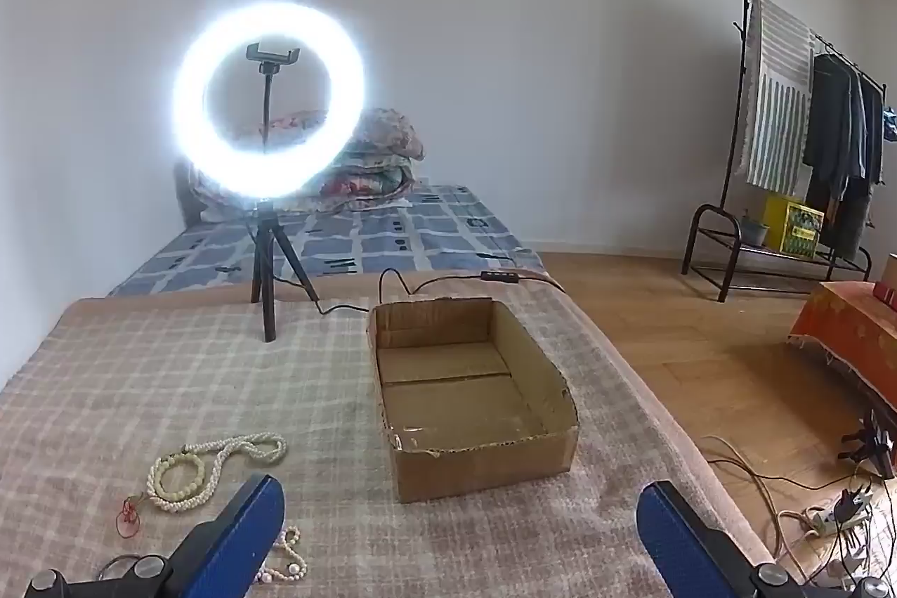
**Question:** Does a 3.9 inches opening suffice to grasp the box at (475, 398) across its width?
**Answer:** no

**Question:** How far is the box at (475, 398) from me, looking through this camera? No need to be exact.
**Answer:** Approximately 0.48 metres.

